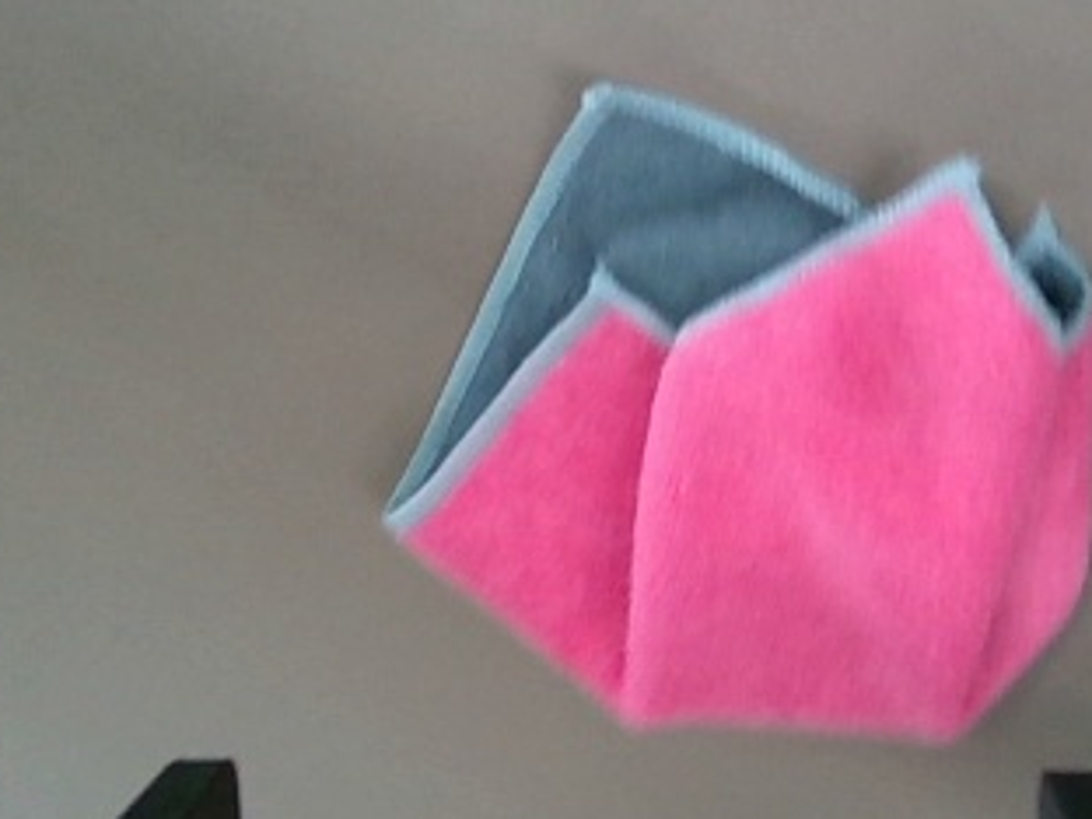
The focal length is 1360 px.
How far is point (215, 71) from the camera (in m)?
0.350
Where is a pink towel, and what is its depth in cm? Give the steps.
Location: (757, 456)
Edges: (457, 370), (1091, 504)
Size in pixels = √((1091 - 457)² + (504 - 370)²) = 648 px
Actual size ≈ 16.5 cm
Depth = focal length · actual size / size in pixels = 1360 · 16.5 / 648 = 34.6 cm
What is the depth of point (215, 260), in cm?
36.2
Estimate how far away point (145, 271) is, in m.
0.365
